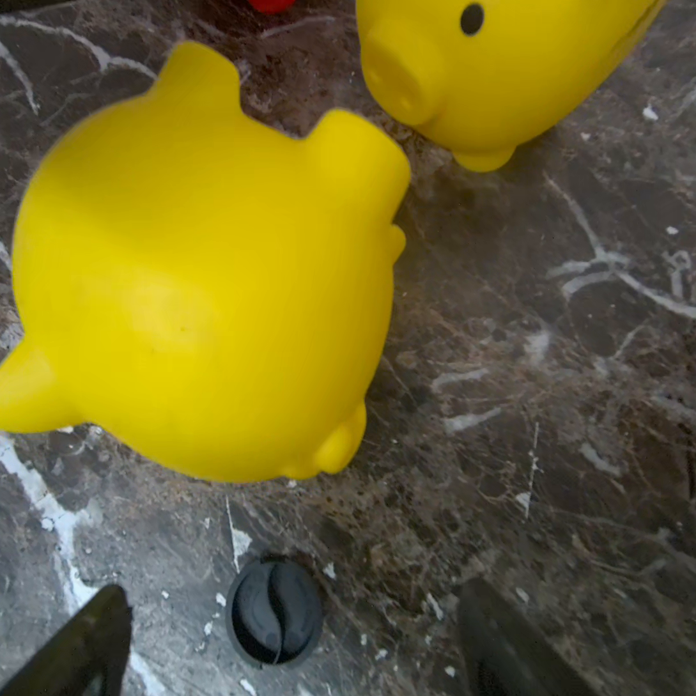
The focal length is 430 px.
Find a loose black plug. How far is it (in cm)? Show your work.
Pixel: (275, 610)
Edge pixels: (225, 609), (323, 609)
Apparent size = 323 − 225 = 98 px
Real size ≈ 3.7 cm
Depth = focal length × real size / apparent size = 430 × 3.7 / 98 = 16.2 cm
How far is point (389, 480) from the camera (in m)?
0.172
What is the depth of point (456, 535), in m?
0.164
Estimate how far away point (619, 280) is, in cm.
18.2
